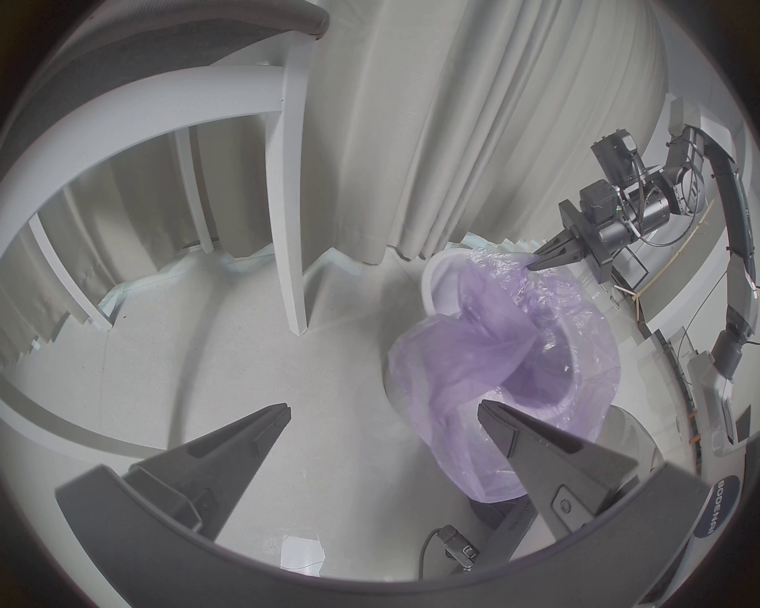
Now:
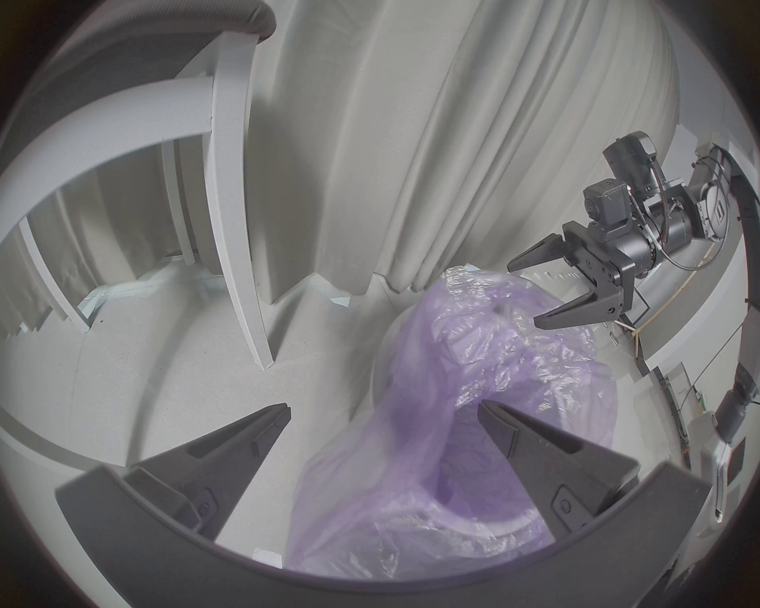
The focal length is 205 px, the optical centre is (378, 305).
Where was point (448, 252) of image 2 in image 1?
[452, 220]
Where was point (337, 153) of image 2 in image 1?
[349, 136]
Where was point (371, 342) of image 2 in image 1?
[391, 305]
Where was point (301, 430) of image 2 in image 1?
[340, 385]
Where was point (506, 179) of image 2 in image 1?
[499, 151]
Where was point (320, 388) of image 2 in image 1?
[353, 346]
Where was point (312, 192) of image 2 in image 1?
[329, 172]
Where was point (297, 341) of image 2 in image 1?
[326, 309]
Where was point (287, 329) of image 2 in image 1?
[314, 300]
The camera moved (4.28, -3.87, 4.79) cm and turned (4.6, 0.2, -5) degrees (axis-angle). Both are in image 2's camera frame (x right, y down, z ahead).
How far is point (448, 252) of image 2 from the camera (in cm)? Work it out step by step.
Match in image 1: (452, 220)
Lens distortion: small
Without the rotation = (452, 220) rotated by (-4.6, -0.2, 5) degrees = (455, 245)
Shift in x = 455 − 448 = 7 px, too small to triangulate
Depth ≈ 49.0 cm
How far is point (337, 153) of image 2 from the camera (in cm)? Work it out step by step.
Match in image 1: (349, 136)
Lens distortion: too large to triangulate
Depth ≈ 31.2 cm
